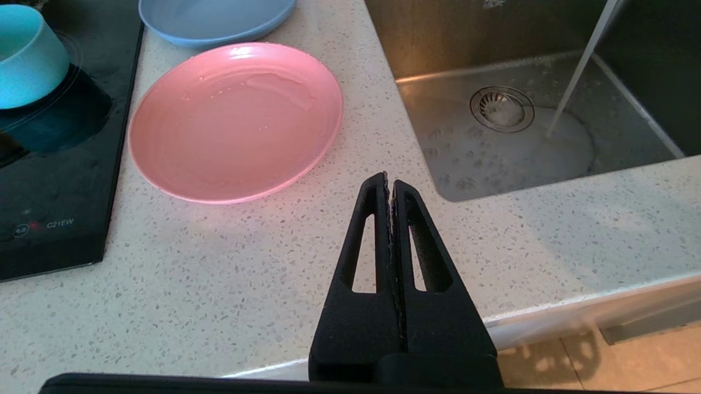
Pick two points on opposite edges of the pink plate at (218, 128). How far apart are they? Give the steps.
Physical size ≈ 20.0 cm
Edges: (133, 157), (339, 89)
Size in pixels = √((339 - 133)² + (157 - 89)²) = 217 px
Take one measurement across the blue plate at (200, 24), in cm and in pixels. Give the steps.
Physical size ≈ 15.3 cm
Edges: (145, 24), (280, 24)
Size in pixels = 280 - 145 = 135 px
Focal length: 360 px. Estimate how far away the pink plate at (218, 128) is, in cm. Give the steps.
Distance from the camera = focal length × physical size / size in pixels = 360 × 20.0 / 217 = 33.2 cm
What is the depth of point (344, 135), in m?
0.355
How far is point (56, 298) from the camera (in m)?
0.274
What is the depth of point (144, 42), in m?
0.438
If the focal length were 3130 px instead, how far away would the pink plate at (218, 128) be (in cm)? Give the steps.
Distance from the camera = focal length × physical size / size in pixels = 3130 × 20.0 / 217 = 288.5 cm
